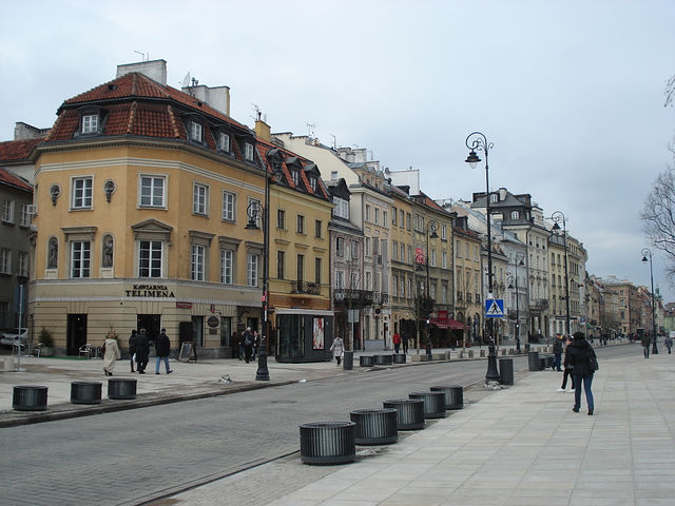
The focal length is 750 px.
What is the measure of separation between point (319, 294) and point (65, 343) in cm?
1899

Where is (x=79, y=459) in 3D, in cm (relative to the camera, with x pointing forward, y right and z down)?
(1083, -373, 298)

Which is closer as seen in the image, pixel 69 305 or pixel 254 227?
pixel 254 227

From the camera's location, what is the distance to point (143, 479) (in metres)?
9.45

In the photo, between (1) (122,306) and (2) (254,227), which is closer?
(2) (254,227)

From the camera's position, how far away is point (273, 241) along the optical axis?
47.7 metres

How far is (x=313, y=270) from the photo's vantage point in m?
52.8

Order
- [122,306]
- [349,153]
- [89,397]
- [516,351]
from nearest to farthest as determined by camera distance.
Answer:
[89,397] → [122,306] → [516,351] → [349,153]

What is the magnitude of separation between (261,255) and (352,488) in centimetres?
3812

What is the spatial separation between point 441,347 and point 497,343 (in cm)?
720

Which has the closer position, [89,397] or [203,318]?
[89,397]

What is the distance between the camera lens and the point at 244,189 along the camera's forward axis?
1770 inches

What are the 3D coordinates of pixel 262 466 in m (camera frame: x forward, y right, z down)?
(10.30, -1.04, 2.94)

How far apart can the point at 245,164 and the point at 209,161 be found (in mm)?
3293

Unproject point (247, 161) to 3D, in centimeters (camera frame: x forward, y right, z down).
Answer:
(4525, -545, -552)

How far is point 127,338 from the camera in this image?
37562 millimetres

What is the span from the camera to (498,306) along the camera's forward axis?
25.2 metres

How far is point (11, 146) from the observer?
5319 centimetres

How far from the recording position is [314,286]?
5203 centimetres

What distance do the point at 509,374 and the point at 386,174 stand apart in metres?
54.4

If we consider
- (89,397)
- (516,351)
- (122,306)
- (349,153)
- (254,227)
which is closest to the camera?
(89,397)

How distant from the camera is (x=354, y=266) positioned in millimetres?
58688

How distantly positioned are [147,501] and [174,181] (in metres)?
32.5
